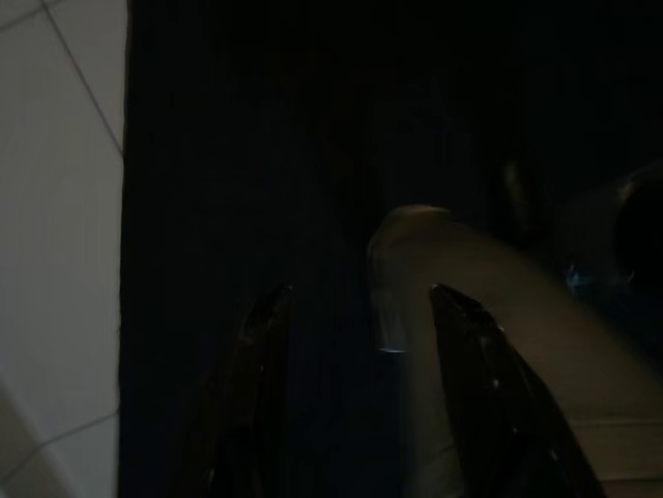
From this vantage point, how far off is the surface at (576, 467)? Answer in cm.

about 6.1cm

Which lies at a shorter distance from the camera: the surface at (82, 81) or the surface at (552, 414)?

the surface at (552, 414)

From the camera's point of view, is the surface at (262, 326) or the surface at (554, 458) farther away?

the surface at (262, 326)

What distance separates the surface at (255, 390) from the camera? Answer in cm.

about 7.1cm

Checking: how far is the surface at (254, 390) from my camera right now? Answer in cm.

about 7.1cm

